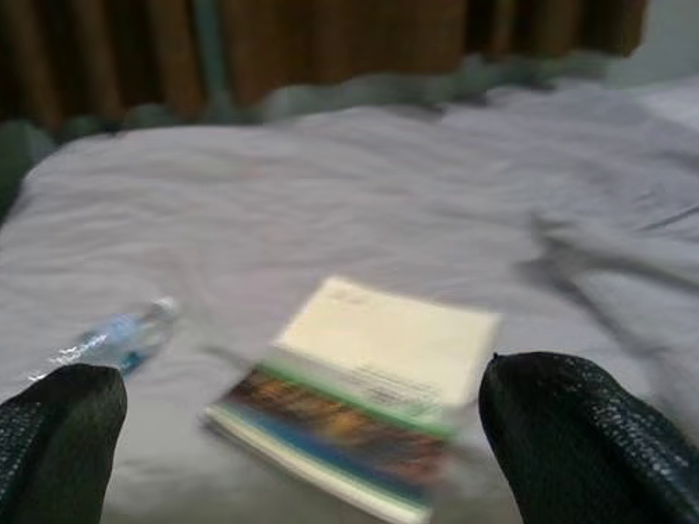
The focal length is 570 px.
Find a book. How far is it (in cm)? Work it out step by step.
Position in the image: (354, 398)
Edge pixels: (265, 353), (458, 424)
Span in pixels = sqrt((458 - 265)^2 + (424 - 353)^2) = 206 px
True span: about 20.7 cm
Depth = focal length * true span / span in pixels = 570 * 20.7 / 206 = 57.3 cm
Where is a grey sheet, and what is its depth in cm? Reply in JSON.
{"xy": [229, 220], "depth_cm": 90.8}
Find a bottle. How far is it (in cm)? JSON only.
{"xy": [137, 334], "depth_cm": 62.5}
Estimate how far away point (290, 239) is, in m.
0.852
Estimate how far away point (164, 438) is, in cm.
52.1
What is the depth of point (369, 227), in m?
0.873
